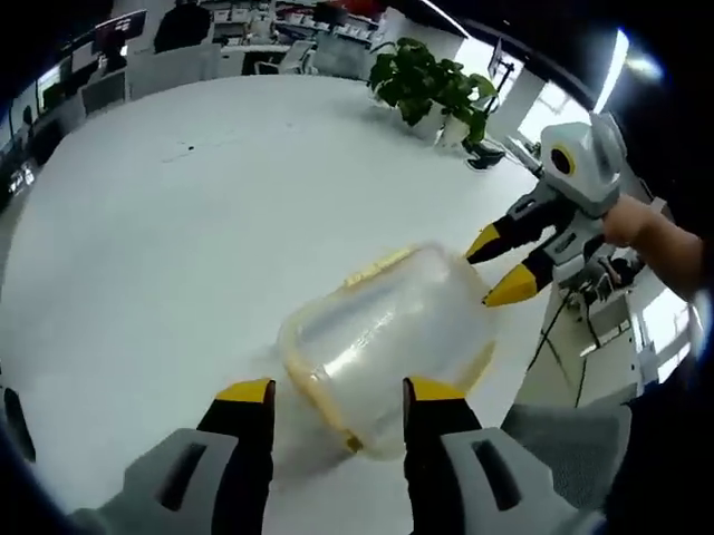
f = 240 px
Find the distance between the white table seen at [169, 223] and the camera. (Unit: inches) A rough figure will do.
8
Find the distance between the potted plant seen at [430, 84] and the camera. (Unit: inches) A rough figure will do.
16
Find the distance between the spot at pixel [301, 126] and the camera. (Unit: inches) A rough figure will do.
17
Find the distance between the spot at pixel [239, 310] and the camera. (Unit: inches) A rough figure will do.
8
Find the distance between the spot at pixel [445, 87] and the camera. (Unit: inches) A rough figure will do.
17
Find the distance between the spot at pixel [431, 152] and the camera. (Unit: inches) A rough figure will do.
21
